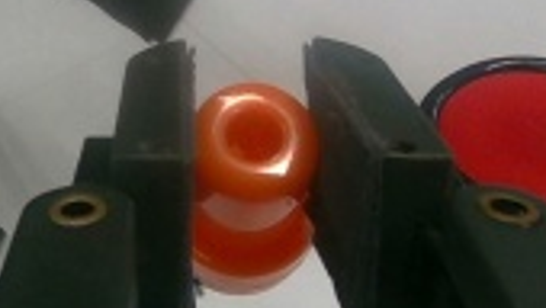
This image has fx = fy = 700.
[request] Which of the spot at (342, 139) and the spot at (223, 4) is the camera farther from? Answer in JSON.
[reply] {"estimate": "spot at (223, 4)"}
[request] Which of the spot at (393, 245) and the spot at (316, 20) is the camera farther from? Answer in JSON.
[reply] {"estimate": "spot at (316, 20)"}
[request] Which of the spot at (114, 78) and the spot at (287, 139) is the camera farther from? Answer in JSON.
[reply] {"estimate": "spot at (114, 78)"}
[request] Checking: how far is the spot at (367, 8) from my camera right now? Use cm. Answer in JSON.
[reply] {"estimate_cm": 28.8}
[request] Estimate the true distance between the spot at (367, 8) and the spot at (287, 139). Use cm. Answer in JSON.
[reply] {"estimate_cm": 20.7}
